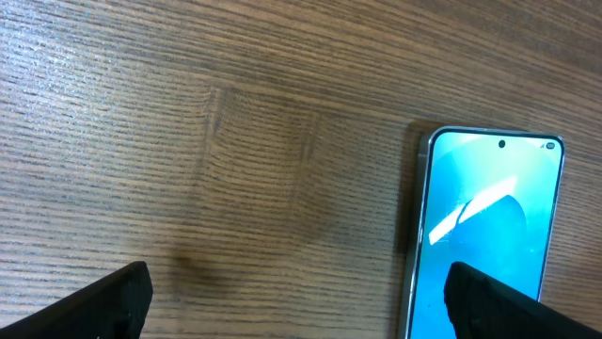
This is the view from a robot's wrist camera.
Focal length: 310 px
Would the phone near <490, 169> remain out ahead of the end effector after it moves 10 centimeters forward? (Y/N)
N.
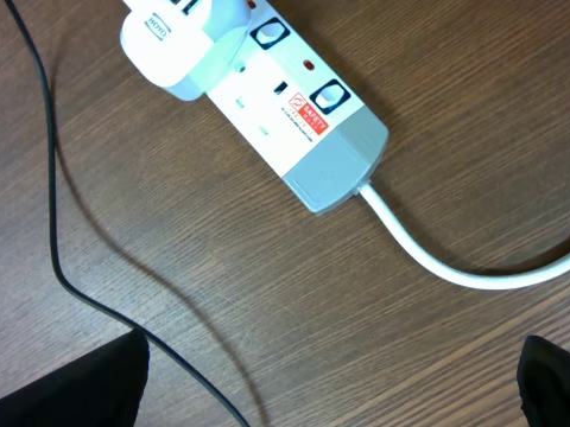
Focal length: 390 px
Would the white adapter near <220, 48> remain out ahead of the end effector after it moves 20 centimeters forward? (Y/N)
N.
